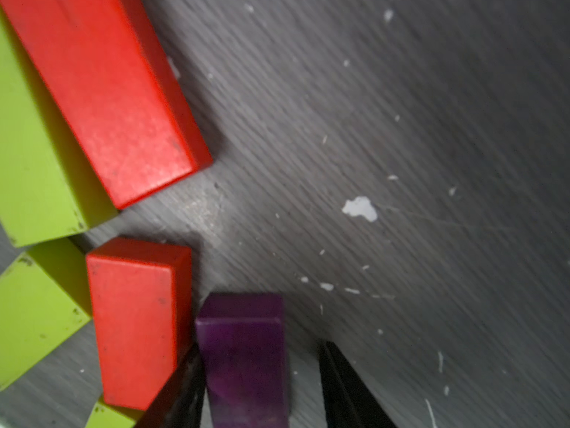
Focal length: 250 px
The depth of the spot at [170, 291] is 2.9 inches.
The spot at [296, 258] is at a depth of 3.3 inches.
Measured from the camera, the spot at [121, 240] is 3.2 inches away.
The estimated depth of the spot at [327, 61] from the camera is 2.7 inches.
The estimated depth of the spot at [520, 96] from the camera is 2.7 inches.
The estimated distance from the spot at [121, 240] to the spot at [327, 61] is 3.3 inches.
The spot at [102, 256] appears at a camera distance of 2.9 inches.
From where the picture was taken, the spot at [339, 99] is about 2.8 inches away.
